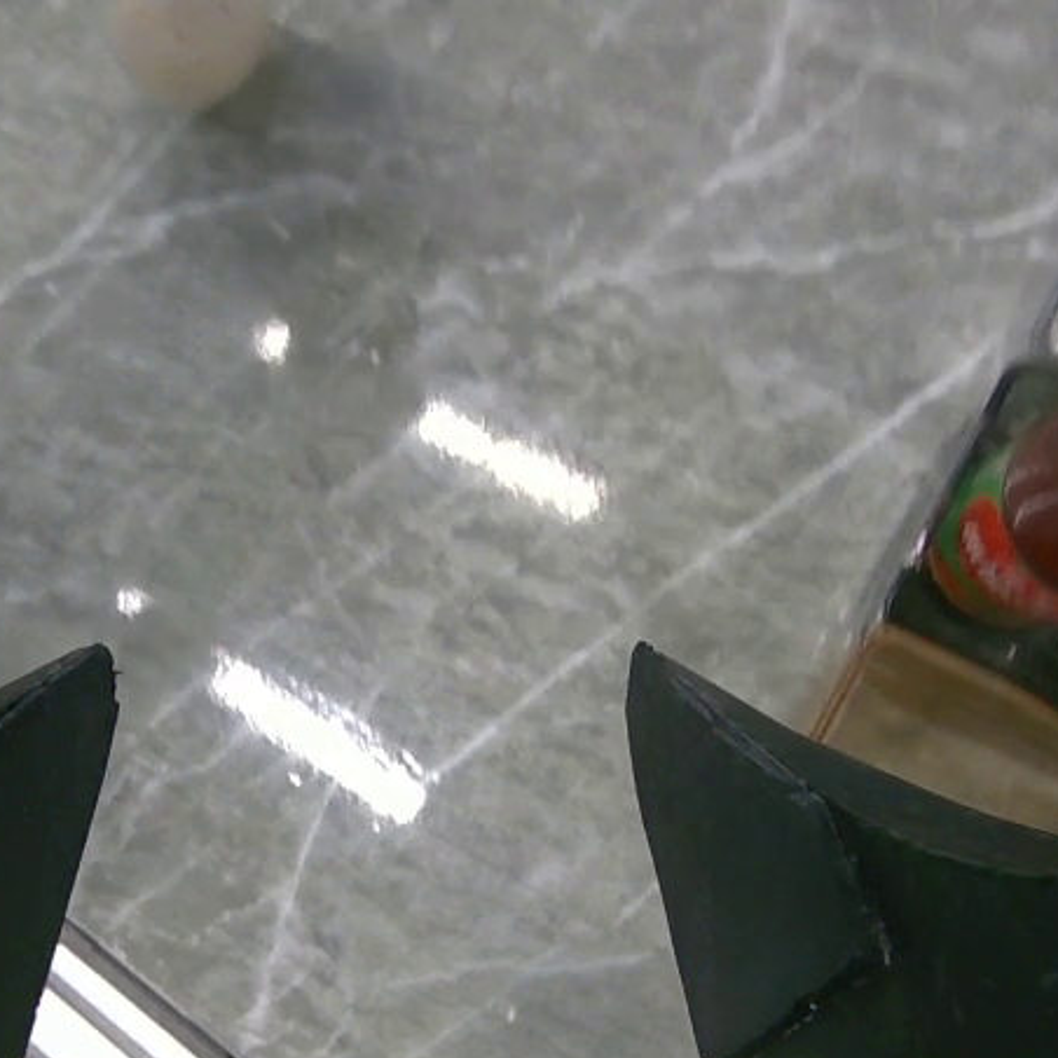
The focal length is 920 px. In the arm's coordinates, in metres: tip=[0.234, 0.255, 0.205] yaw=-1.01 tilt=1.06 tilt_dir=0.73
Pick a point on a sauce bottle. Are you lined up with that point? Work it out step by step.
Sauce bottle: at (1031, 532)
Where the gripper would land if lowered vertically: (540, 688)
Offset right in the image: about 0.129 m
Offset up in the image: about 0.035 m
Image right, in the arm's axes = (cos(yaw), sin(yaw)) = (cos(-1.01), sin(-1.01)) = (0.532, -0.847)
Image up, in the arm's axes = (-sin(yaw), cos(yaw)) = (0.847, 0.532)
Move = offset right * image right + offset up * image up = 0.129 * (0.532, -0.847) + 0.035 * (0.847, 0.532) = (0.098, -0.091) m
New position = tip + move = (0.234, 0.255) + (0.098, -0.091) = (0.332, 0.164) m
Distance to move = sqrt(0.098^2 + (-0.091)^2) = 0.134 m
Lined up (within 0.02 m)? 0.134 >= 0.02, so no
